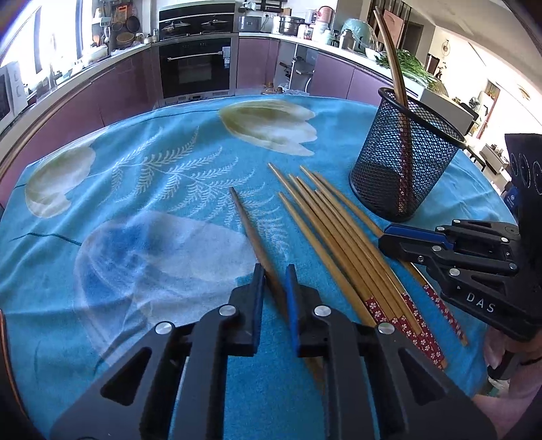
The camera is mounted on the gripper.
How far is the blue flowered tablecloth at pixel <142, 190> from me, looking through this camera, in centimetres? 15.7 centimetres
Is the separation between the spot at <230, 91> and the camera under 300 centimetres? yes
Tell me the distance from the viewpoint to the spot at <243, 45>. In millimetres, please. 1584 millimetres
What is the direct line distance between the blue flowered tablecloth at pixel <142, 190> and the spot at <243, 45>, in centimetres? 228.0 centimetres
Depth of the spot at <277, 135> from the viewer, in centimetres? 23.1 centimetres
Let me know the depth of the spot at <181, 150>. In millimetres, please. 194 millimetres
